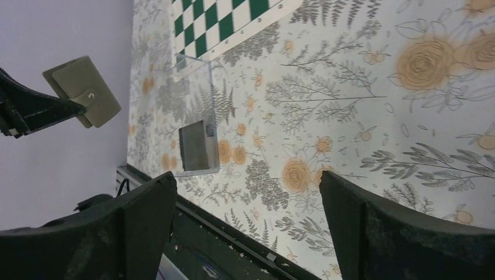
The taupe wallet is roughly 60 mm across.
The taupe wallet lies at roughly 396 mm from the camera.
